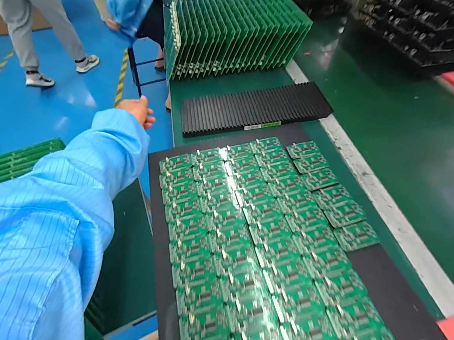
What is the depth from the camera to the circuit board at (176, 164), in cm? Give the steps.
Edge pixels: (159, 166), (191, 160)
Actual size parallel to the image plane ≈ 7.8 cm
Apparent size = √((191 − 159)² + (166 − 160)²) = 33 px
Focal length ≈ 230 px
Distance from the camera = focal length × actual size ÷ apparent size = 230 × 7.8 ÷ 33 = 54.4 cm
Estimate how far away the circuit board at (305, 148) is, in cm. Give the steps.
Edge pixels: (288, 153), (317, 146)
Actual size parallel to the image plane ≈ 7.3 cm
Apparent size = √((317 − 288)² + (153 − 146)²) = 30 px
Distance from the camera = focal length × actual size ÷ apparent size = 230 × 7.3 ÷ 30 = 56.0 cm
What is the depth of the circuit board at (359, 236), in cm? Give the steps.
Edge pixels: (338, 242), (374, 231)
Actual size parallel to the image plane ≈ 7.0 cm
Apparent size = √((374 − 338)² + (242 − 231)²) = 38 px
Distance from the camera = focal length × actual size ÷ apparent size = 230 × 7.0 ÷ 38 = 42.4 cm
